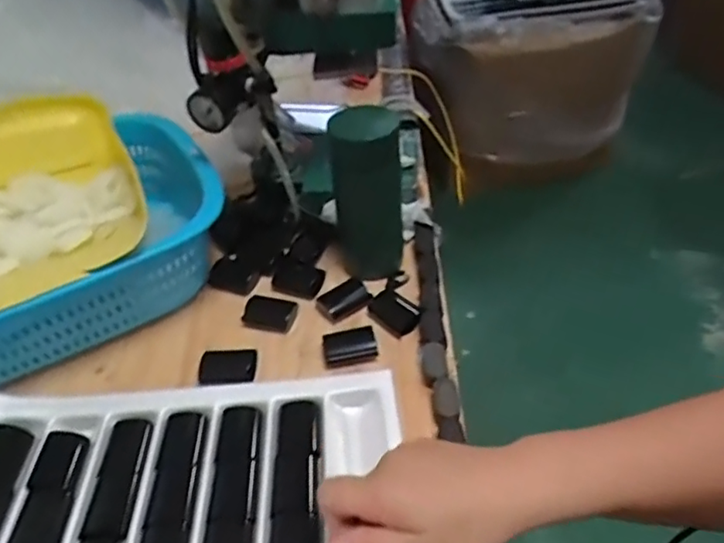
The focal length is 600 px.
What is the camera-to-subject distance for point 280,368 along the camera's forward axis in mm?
537

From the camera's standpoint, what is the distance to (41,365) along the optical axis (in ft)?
1.759

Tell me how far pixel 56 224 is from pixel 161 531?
0.337 m

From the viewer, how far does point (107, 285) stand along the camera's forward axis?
51.2 cm

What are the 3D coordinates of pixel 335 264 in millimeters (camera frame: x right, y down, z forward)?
(-28, -8, 635)

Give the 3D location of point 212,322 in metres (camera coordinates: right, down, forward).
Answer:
(-0.144, 0.050, 0.580)

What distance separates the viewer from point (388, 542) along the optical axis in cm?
34.3

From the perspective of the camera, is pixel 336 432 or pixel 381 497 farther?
pixel 336 432

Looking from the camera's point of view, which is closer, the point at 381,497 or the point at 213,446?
the point at 381,497

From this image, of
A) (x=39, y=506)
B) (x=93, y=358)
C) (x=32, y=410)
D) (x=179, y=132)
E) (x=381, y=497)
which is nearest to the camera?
(x=381, y=497)

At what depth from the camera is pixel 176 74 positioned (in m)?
0.722

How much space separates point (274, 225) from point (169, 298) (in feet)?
0.515

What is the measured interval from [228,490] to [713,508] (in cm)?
31.3

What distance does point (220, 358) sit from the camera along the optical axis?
21.24 inches

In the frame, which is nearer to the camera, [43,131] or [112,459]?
[112,459]

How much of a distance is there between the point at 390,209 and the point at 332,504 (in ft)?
1.013

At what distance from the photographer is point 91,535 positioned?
41.7 centimetres

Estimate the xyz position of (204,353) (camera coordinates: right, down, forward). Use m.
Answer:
(-0.142, 0.074, 0.542)

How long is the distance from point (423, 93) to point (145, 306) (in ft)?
2.041

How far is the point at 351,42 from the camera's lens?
0.601 meters

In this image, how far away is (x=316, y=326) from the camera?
0.565 meters

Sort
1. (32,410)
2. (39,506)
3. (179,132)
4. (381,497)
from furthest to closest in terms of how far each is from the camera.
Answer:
(179,132)
(32,410)
(39,506)
(381,497)

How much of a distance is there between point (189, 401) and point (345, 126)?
26.6 centimetres
